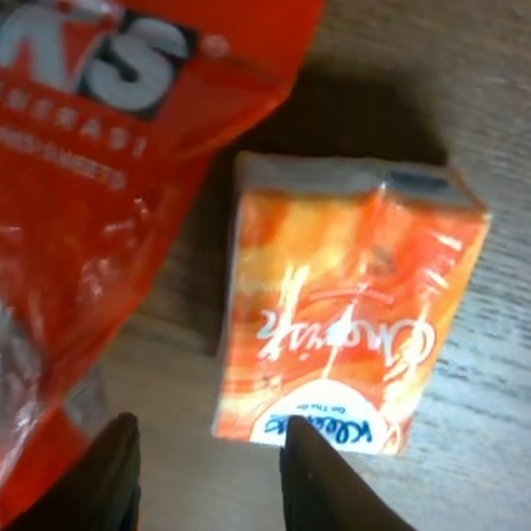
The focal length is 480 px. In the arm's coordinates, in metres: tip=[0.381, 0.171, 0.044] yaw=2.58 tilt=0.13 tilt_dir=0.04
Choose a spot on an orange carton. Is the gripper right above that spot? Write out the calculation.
Orange carton: at (345, 311)
Going straight down, the gripper lands at: (215, 378)
Error right in the image ≈ 0.026 m
Error up in the image ≈ 0.020 m
Image right, in the arm's axes = (cos(yaw), sin(yaw)) = (cos(2.58), sin(2.58)) = (-0.846, 0.533)
Image up, in the arm's axes = (-sin(yaw), cos(yaw)) = (-0.533, -0.846)
Move = error right × image right + error up × image up = 0.026 × (-0.846, 0.533) + 0.020 × (-0.533, -0.846) = (-0.033, -0.003) m
Goal = tip + move = (0.381, 0.171) + (-0.033, -0.003) = (0.348, 0.168) m
Length of the move = √((-0.033)² + (-0.003)²) = 0.033 m
Lined up (within 0.02 m)? 0.033 ≥ 0.02, so no
